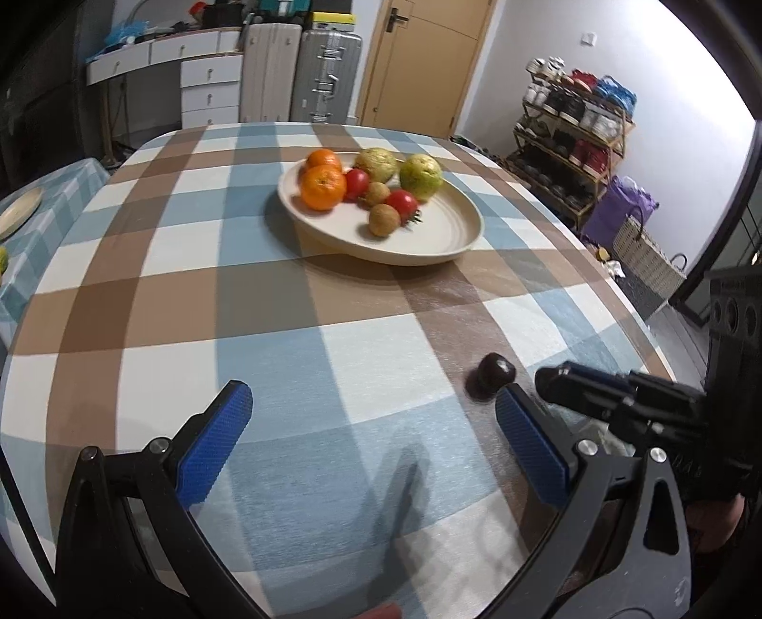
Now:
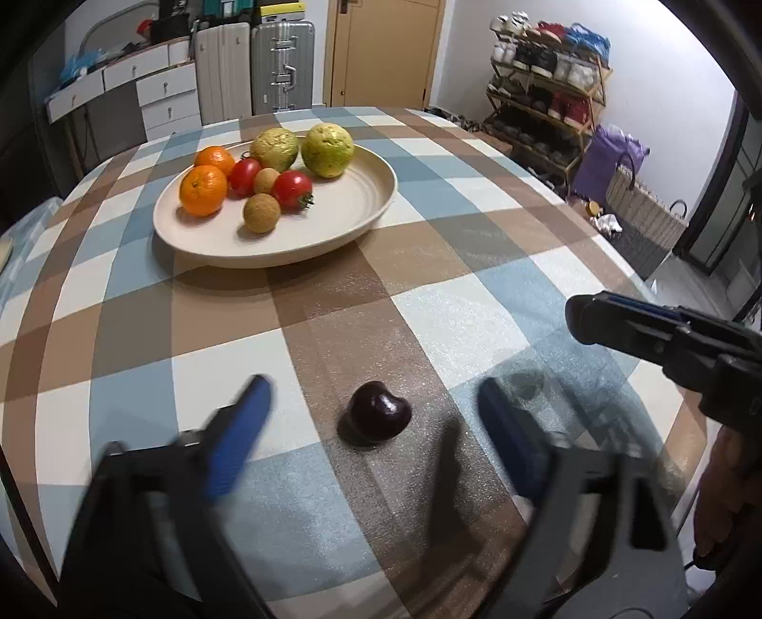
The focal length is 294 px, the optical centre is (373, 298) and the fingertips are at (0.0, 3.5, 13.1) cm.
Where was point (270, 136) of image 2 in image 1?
[378, 155]
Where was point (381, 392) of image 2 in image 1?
[502, 359]
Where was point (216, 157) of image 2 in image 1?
[332, 161]
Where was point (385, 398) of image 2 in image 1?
[505, 363]
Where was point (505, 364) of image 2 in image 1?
[555, 357]
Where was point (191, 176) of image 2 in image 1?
[314, 172]
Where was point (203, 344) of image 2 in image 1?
[348, 318]
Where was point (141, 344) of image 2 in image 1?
[280, 311]
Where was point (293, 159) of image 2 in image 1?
[390, 178]
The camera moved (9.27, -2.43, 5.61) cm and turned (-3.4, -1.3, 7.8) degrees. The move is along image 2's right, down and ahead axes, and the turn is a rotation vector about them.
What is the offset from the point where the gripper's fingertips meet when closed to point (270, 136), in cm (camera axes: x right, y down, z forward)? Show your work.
Match in image 1: (378, 155)
Lens distortion: too large to triangulate
Depth by eye ≈ 24.9 cm
Right of the camera ≈ -10.4 cm
Down from the camera ≈ -16.2 cm
From the fingertips = (right, down, depth) - fingertips = (-10.4, -16.2, 24.9) - (0.0, 3.5, 13.1) = (-10.4, -19.7, 11.8) cm
Is that point where the fingertips would close? no
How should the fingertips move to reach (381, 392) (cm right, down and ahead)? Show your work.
Match in image 1: (502, 359)
Lens distortion: too large to triangulate
Depth by eye ≈ 12.8 cm
Right of the camera = (x - centre x) × depth / focal length = (381 - 373) × 12.8 / 294 = 0.3 cm
Down from the camera = (y - centre y) × depth / focal length = (392 - 298) × 12.8 / 294 = 4.1 cm
From the fingertips = (right, down, depth) - fingertips = (0.3, 4.1, 12.8) - (0.0, 3.5, 13.1) = (0.3, 0.6, -0.3) cm
Is that point where the fingertips would close? yes
